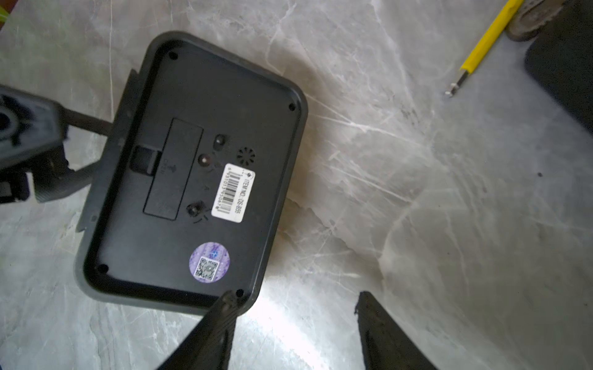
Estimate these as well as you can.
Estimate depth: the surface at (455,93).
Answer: approximately 0.151 m
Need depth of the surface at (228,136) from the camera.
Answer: approximately 0.136 m
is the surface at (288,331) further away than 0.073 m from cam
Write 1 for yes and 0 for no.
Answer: 1
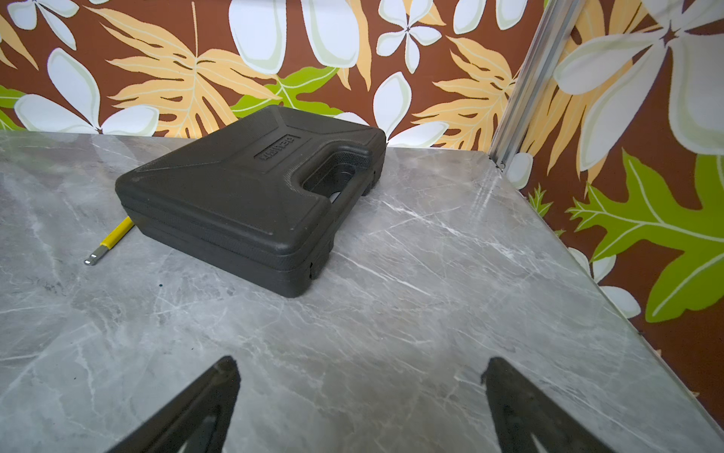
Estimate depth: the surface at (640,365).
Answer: approximately 0.201 m
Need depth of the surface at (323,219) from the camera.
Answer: approximately 0.210 m
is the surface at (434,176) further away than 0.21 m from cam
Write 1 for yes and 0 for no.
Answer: 1
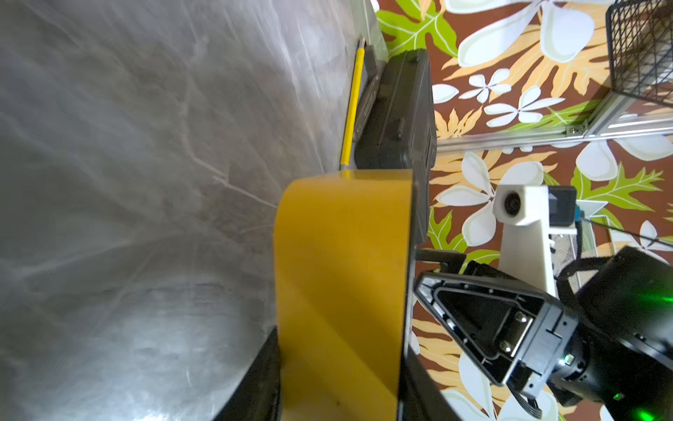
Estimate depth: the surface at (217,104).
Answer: approximately 0.127 m
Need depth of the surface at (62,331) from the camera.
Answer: approximately 0.078 m
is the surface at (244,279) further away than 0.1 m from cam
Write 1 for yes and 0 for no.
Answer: 1
